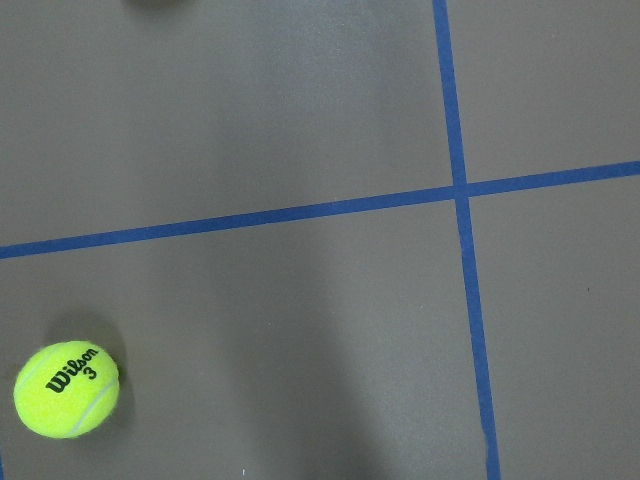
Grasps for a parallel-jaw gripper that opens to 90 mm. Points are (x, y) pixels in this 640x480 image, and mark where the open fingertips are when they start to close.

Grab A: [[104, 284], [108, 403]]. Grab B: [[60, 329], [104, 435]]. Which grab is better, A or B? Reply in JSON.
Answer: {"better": "B", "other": "finger_hits_object"}

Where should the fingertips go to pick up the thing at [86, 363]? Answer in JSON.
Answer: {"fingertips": [[43, 332], [105, 437]]}

